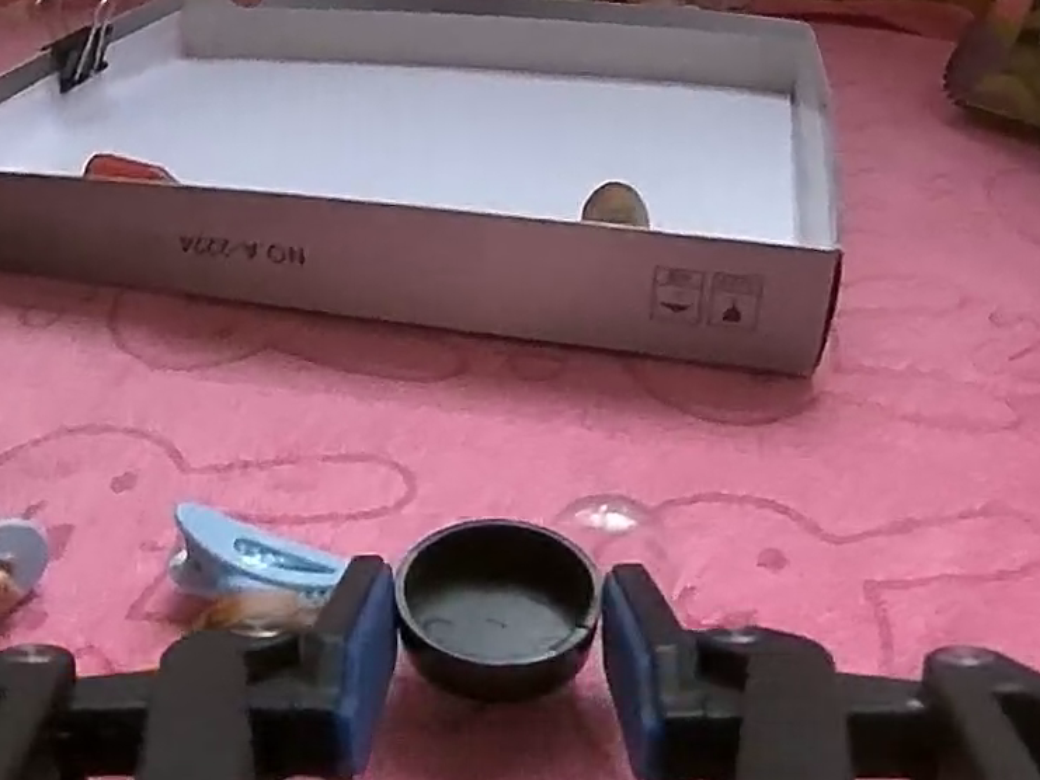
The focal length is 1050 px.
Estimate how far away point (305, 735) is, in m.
0.094
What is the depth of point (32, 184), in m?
0.280
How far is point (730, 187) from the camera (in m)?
0.353
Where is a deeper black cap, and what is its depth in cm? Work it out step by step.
Pixel: (498, 598)
Edge pixels: (497, 519), (497, 702)
Span in the image = 702 - 519 = 183 px
Real span ≈ 2.9 cm
Depth = focal length · real span / span in the image = 1050 · 2.9 / 183 = 16.6 cm
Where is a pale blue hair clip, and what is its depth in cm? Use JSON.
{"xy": [243, 563], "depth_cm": 18.2}
